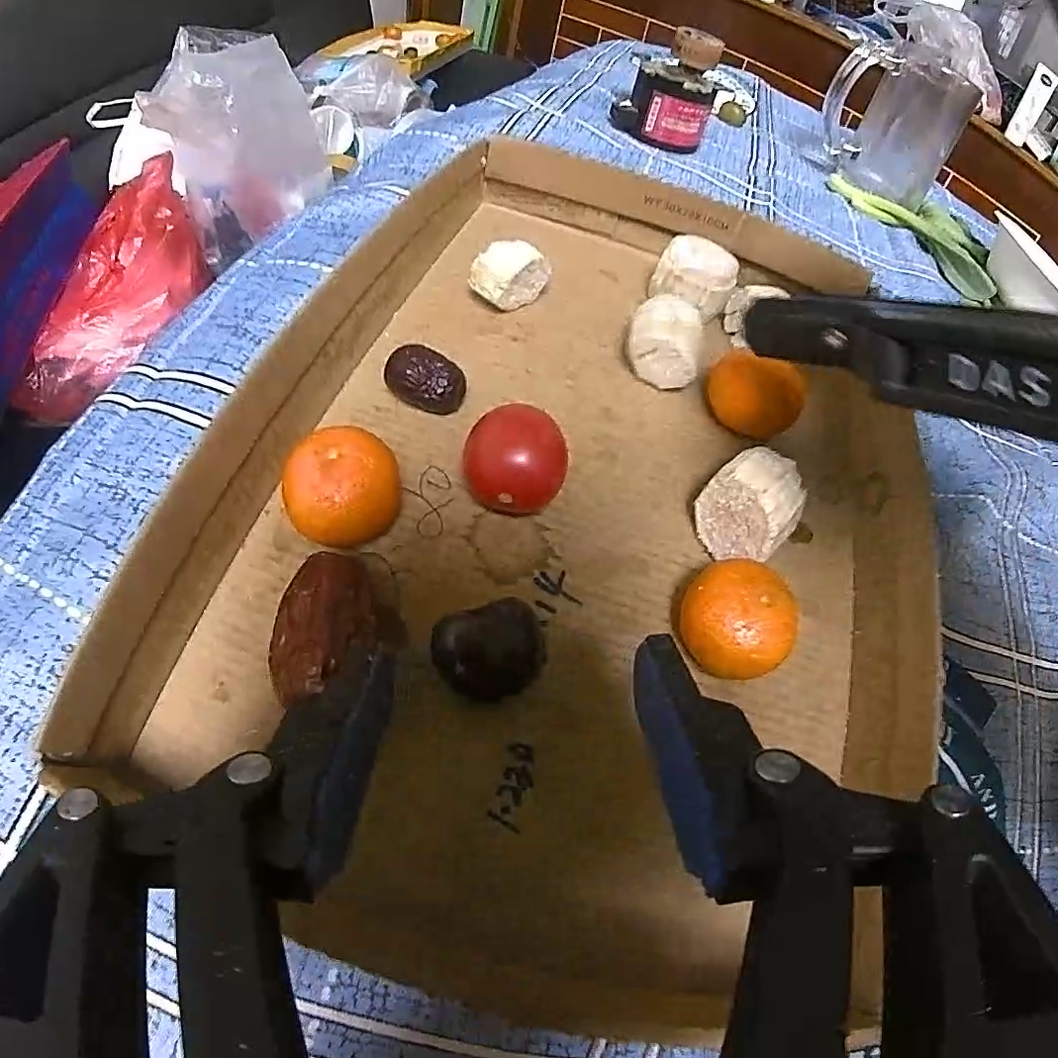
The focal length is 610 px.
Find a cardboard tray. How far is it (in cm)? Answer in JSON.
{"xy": [558, 912], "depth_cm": 12.2}
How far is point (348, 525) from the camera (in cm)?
15.5
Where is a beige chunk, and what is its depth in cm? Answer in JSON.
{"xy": [751, 505], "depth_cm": 16.6}
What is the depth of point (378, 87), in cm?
75.9
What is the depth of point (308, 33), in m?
0.840
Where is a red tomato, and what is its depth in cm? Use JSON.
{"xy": [515, 455], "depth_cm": 16.4}
